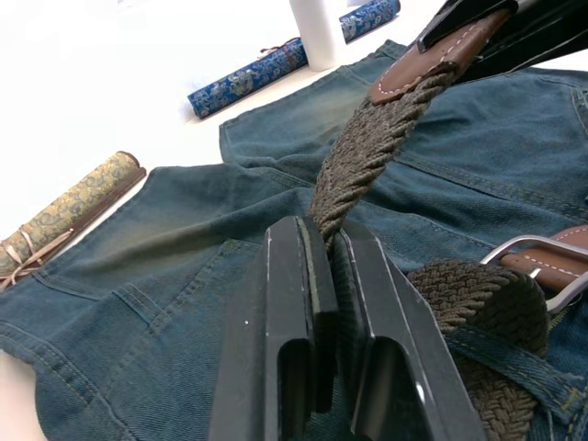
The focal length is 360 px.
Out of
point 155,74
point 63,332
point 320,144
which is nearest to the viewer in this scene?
point 63,332

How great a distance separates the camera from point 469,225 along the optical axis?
0.732ft

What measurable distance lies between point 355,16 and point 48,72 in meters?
0.479

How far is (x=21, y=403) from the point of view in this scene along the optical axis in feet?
0.872

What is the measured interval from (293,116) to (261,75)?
0.181 metres

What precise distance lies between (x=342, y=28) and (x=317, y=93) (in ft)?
0.646

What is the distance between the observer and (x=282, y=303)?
62mm

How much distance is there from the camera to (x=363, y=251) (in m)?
0.073

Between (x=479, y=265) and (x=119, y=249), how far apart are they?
0.330 meters

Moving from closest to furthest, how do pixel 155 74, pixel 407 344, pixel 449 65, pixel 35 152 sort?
pixel 407 344 → pixel 449 65 → pixel 35 152 → pixel 155 74

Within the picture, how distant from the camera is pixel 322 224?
0.274ft

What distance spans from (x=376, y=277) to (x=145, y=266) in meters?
0.292

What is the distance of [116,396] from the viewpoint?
22.5 centimetres

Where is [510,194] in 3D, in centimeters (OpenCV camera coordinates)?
(14.1, -1.7, 23.1)

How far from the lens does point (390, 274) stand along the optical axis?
0.068 meters

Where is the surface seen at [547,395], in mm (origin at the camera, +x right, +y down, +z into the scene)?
(91, 63, 127)

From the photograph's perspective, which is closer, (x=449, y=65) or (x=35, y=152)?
(x=449, y=65)

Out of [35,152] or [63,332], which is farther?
[35,152]

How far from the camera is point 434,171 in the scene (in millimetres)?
274

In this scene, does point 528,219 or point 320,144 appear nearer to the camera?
point 528,219

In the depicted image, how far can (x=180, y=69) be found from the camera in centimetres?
60.0

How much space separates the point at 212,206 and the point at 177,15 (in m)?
0.412

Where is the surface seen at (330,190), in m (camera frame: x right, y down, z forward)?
(0.010, -0.007, 0.092)
